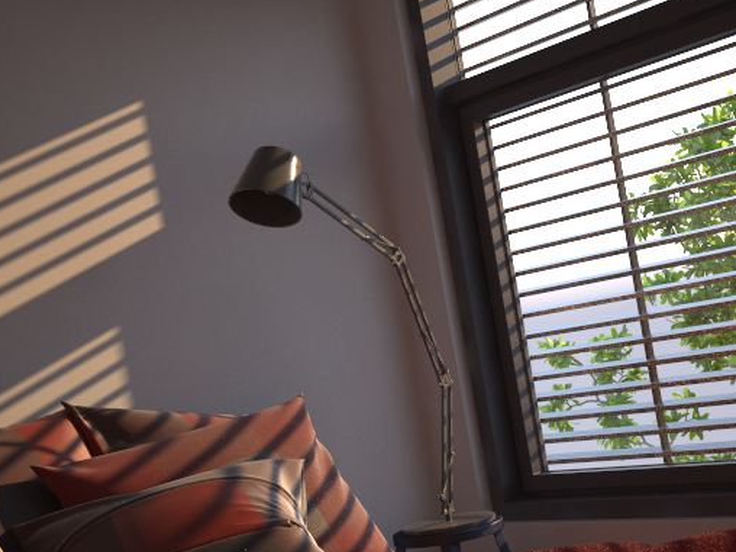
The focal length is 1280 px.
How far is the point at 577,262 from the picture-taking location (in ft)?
13.1

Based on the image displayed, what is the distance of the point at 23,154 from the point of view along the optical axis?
3.59m

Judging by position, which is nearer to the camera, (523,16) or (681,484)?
(681,484)

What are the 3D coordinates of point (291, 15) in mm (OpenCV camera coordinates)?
(-241, -840, 4243)

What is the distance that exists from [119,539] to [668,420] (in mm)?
1800

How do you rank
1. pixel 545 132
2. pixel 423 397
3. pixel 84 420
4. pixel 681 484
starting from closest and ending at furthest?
pixel 84 420 → pixel 681 484 → pixel 545 132 → pixel 423 397

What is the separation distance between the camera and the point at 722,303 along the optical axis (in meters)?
3.58

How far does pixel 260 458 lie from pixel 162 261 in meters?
0.89

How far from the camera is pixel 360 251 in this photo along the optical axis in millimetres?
4265

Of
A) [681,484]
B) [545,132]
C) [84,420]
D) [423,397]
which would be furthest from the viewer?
[423,397]

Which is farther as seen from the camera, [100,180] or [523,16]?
[523,16]

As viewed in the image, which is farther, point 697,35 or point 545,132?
point 545,132

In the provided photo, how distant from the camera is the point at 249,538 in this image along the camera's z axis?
8.48ft

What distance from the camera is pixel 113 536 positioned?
8.69ft

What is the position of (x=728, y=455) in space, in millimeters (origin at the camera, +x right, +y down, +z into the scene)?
(1036, 516, 3602)

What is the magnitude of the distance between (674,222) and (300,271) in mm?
1185

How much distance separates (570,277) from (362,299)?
0.69m

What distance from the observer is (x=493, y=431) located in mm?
4172

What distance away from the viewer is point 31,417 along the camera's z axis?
3.47m

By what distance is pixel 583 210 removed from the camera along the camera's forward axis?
3.95m

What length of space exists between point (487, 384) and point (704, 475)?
0.84 meters

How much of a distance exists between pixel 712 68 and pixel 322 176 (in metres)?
1.32

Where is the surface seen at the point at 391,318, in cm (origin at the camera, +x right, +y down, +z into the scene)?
(8, 14, 430)
